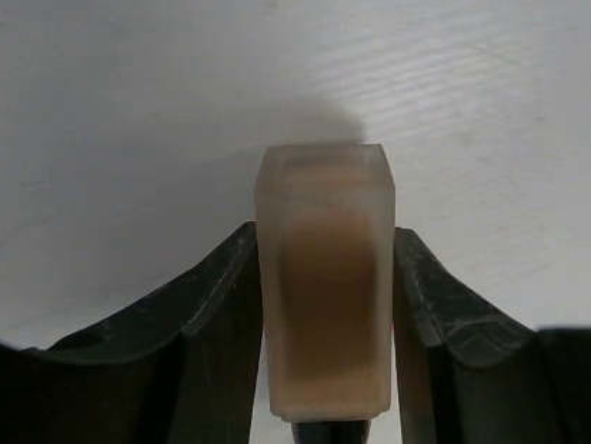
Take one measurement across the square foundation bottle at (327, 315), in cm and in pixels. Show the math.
True span ≈ 7.1 cm
Edge pixels: (323, 144), (331, 420)
Span in pixels = √((331 - 323)² + (420 - 144)²) = 276 px
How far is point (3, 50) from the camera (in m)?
0.13
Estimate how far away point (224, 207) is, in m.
0.16
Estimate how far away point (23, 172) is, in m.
0.14
